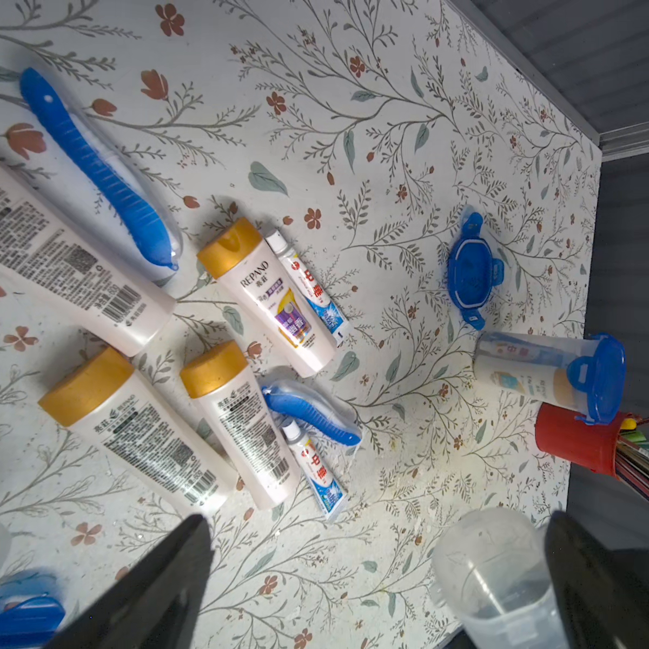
Give the distance from the end effector fingertips to the closed jar at (551, 381). Measure in millimetres. A rough figure will do. Return JSON.
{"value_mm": 349}
